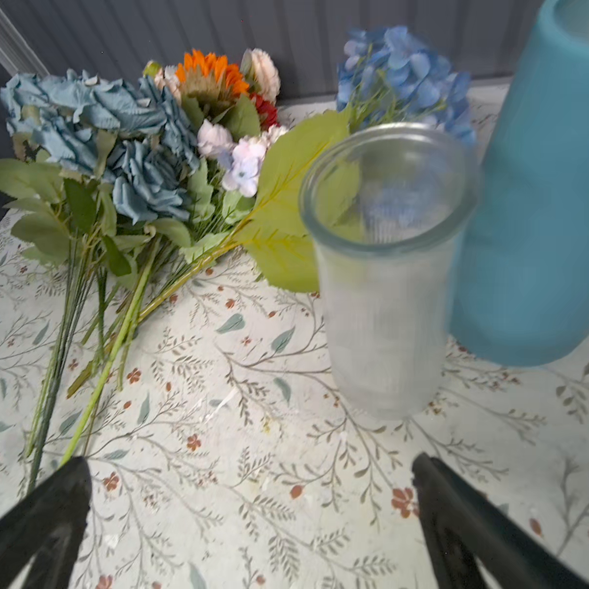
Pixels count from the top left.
| gripper-frame offset to the matte blue vase @ (x=566, y=204) (cm) | 13.7 right, then 5.3 up, then 8.0 forward |
